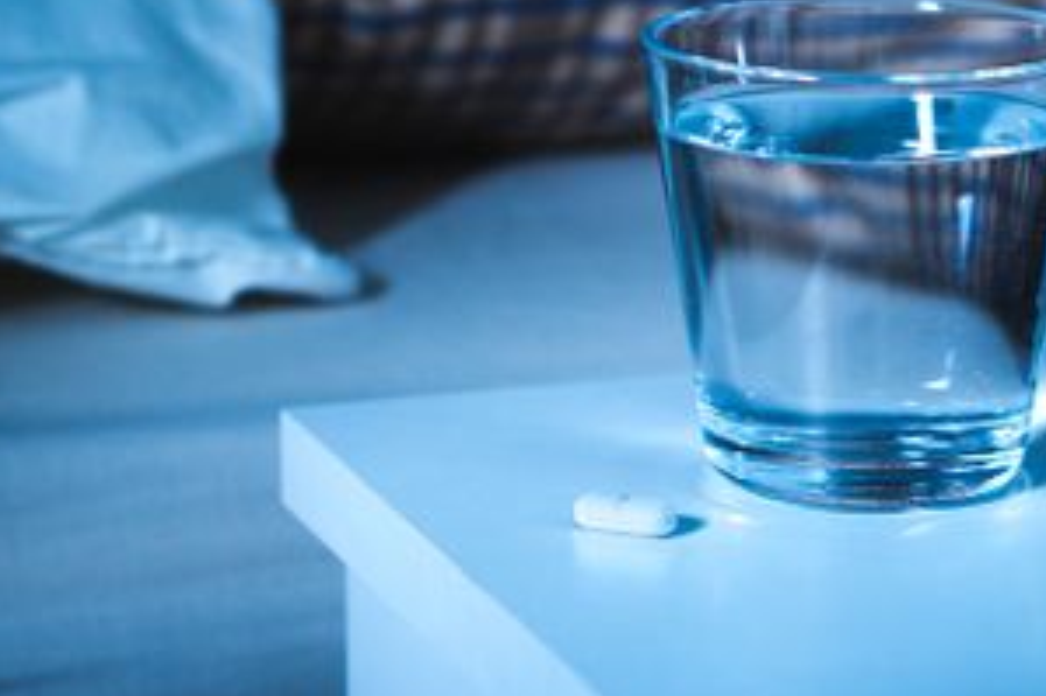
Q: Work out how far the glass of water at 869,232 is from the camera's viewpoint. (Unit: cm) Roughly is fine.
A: Approx. 83 centimetres.
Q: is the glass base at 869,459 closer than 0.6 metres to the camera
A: Nope.
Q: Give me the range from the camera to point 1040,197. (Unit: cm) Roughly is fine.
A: Approx. 84 centimetres.
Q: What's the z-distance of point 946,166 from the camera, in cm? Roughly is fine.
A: Approx. 83 centimetres.
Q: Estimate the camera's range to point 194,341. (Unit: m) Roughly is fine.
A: Approx. 1.11 metres.
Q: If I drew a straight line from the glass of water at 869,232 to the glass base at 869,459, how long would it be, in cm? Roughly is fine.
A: Approx. 5 centimetres.
